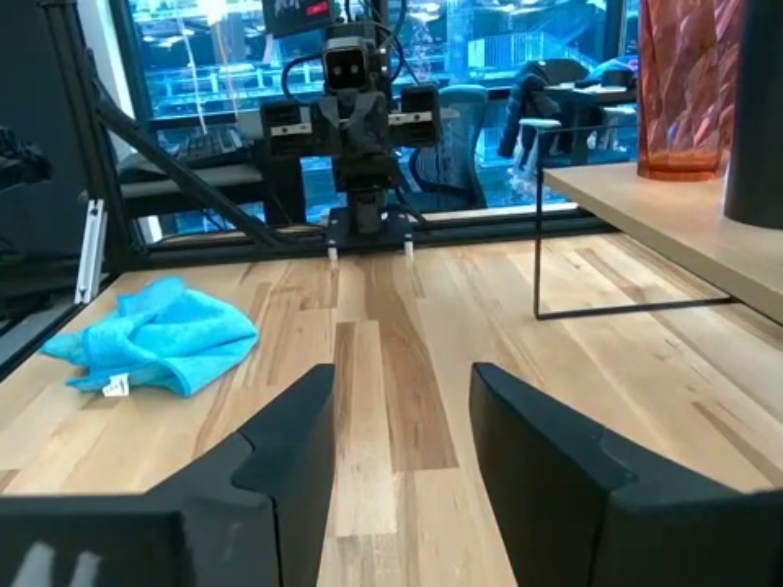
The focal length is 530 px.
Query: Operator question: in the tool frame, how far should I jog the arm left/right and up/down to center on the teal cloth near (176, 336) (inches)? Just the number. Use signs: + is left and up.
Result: [7.1, -5.9]
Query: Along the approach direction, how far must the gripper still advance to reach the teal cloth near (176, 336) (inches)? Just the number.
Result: 13.7
